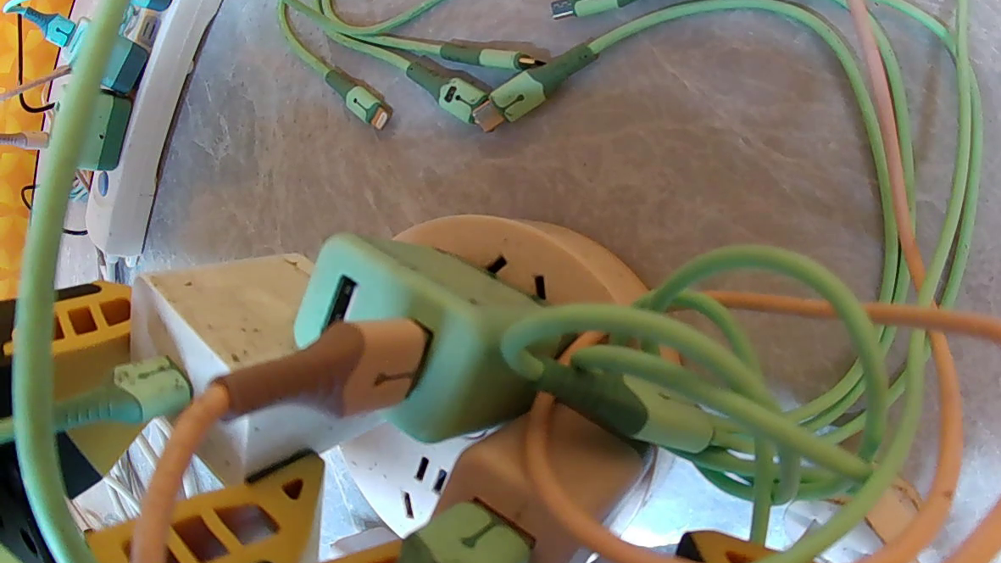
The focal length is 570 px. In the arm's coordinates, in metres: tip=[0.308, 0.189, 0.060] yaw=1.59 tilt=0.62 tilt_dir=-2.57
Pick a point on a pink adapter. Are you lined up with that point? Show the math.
Pink adapter: at (525, 496)
Where the gripper would land if lowered straight down: (557, 538)
Error right in the picture ≈ -0.002 m
Error up in the picture ≈ 0.011 m
Picture right, in the arm's axes = (cos(yaw), sin(yaw)) = (cos(1.59), sin(1.59)) = (-0.019, 1.000)
Picture up, in the arm's axes = (-sin(yaw), cos(yaw)) = (-1.000, -0.019)
Move = error right * picture right + error up * picture up = -0.002 * (-0.019, 1.000) + 0.011 * (-1.000, -0.019) = (-0.011, -0.002) m
Target = tip + move = (0.308, 0.189) + (-0.011, -0.002) = (0.297, 0.187) m
Length of the move = sqrt((-0.011)^2 + (-0.002)^2) = 0.011 m
Lined up (within 0.02 m)? 0.011 < 0.02, so yes
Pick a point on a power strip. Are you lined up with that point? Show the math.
Power strip: at (169, 71)
Where the gripper would land if lowered straight down: (557, 538)
Error right in the picture ≈ -0.236 m
Error up in the picture ≈ 0.154 m
Picture right, in the arm's axes = (cos(yaw), sin(yaw)) = (cos(1.59), sin(1.59)) = (-0.019, 1.000)
Picture up, in the arm's axes = (-sin(yaw), cos(yaw)) = (-1.000, -0.019)
Move = error right * picture right + error up * picture up = -0.236 * (-0.019, 1.000) + 0.154 * (-1.000, -0.019) = (-0.150, -0.239) m
Target = tip + move = (0.308, 0.189) + (-0.150, -0.239) = (0.158, -0.050) m
Length of the move = sqrt((-0.150)^2 + (-0.239)^2) = 0.282 m
Lined up (within 0.02 m)? 0.282 >= 0.02, so no
